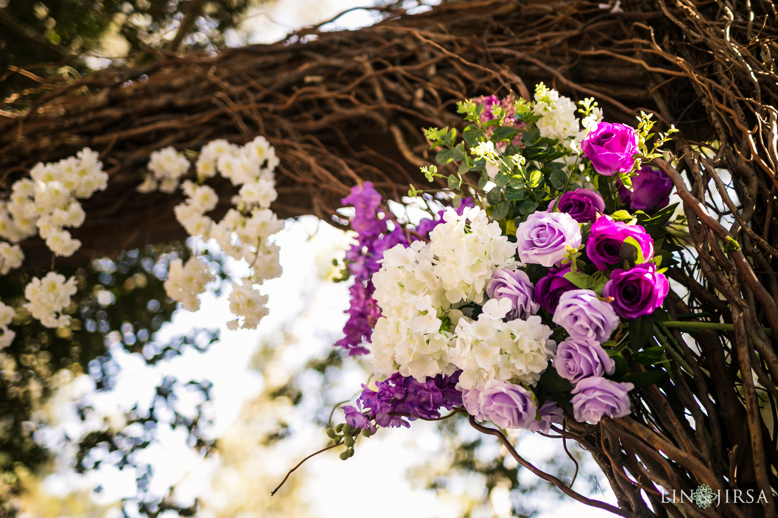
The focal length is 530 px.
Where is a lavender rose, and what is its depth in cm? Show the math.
Location: (501, 404)
Edge pixels: (462, 396), (537, 411)
Size in the image = √((537 - 462)² + (411 - 396)²) = 76 px
True size ≈ 8.0 cm
Depth = focal length × true size / size in the image = 530 × 8.0 / 76 = 55.8 cm
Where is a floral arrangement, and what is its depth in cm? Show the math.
Location: (514, 273)
Edge pixels: (346, 457), (651, 121)
Size in the image = √((651 - 346)² + (457 - 121)²) = 454 px
True size ≈ 53.5 cm
Depth = focal length × true size / size in the image = 530 × 53.5 / 454 = 62.5 cm
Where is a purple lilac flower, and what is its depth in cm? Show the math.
Location: (410, 398)
Edge pixels: (362, 405), (458, 391)
Size in the image = √((458 - 362)² + (405 - 391)²) = 97 px
True size ≈ 12.2 cm
Depth = focal length × true size / size in the image = 530 × 12.2 / 97 = 66.7 cm
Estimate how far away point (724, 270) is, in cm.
65.1
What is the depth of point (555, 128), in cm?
74.1
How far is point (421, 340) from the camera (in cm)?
60.7
